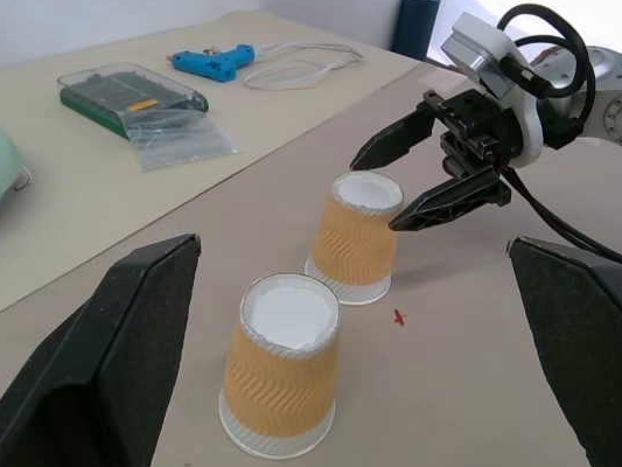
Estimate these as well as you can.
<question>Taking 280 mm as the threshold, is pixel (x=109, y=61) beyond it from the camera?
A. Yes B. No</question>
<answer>A</answer>
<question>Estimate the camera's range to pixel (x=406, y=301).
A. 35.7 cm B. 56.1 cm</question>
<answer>A</answer>
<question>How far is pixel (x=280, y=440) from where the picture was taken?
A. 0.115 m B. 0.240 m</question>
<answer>B</answer>
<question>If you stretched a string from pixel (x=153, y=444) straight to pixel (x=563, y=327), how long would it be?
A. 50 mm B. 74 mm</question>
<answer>B</answer>
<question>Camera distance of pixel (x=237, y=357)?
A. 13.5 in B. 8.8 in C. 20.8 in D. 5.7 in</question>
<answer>B</answer>
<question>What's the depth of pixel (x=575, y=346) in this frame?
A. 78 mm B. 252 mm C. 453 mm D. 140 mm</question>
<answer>A</answer>
